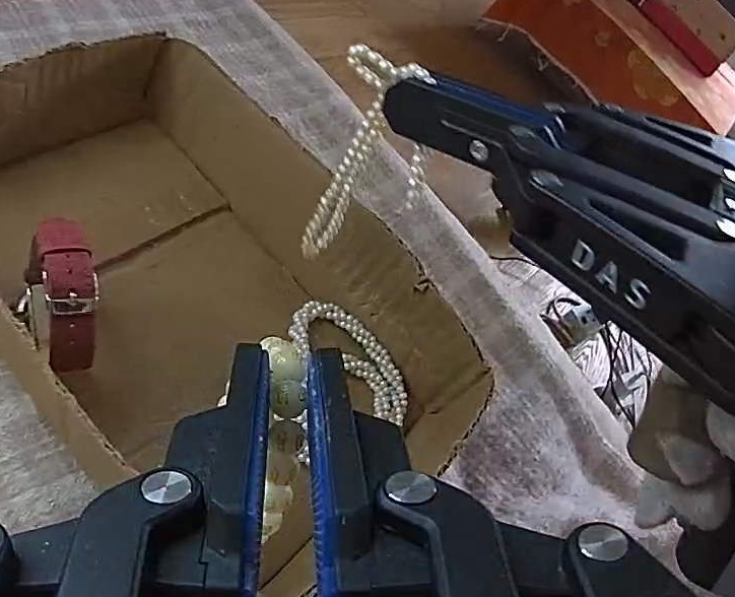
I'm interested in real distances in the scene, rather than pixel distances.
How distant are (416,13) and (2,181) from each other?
139.2cm

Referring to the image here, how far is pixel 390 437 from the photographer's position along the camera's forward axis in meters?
0.099

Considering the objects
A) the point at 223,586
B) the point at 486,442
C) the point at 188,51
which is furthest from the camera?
the point at 486,442

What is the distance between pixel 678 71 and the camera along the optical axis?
1.414 metres

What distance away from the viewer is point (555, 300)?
106.2 cm

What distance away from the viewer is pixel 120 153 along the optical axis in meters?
0.321

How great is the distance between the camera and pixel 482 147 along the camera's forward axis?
167 millimetres

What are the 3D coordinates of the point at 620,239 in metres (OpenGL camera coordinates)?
(0.052, 0.011, -0.121)

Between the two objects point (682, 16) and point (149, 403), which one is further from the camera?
point (682, 16)

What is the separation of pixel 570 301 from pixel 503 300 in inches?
27.65

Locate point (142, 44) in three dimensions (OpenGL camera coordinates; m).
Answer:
(-0.119, 0.135, -0.300)

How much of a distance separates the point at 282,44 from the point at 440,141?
33.4 centimetres

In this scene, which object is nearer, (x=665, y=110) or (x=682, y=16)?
(x=665, y=110)

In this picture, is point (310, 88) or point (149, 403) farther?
point (310, 88)

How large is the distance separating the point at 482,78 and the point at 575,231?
1.408 meters

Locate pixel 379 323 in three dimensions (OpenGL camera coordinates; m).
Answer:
(0.006, -0.013, -0.328)

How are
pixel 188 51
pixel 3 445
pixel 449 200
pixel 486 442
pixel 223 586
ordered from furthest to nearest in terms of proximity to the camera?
1. pixel 449 200
2. pixel 486 442
3. pixel 188 51
4. pixel 3 445
5. pixel 223 586

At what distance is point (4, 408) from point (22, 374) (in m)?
0.023

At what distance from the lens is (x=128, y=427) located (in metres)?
0.248

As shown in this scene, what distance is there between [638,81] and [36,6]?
141.2cm

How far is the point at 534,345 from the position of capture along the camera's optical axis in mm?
408

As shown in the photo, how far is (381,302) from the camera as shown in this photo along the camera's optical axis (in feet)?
1.062

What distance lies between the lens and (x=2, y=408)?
0.732 feet
